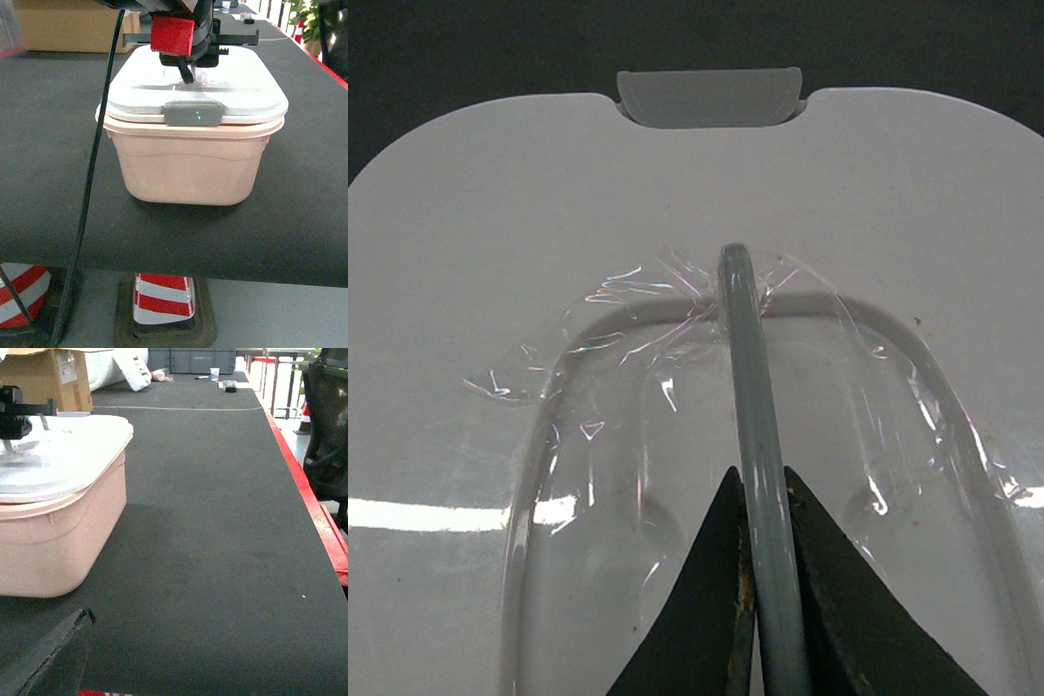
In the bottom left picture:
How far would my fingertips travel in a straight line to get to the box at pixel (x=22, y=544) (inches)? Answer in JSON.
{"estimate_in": 12.9}
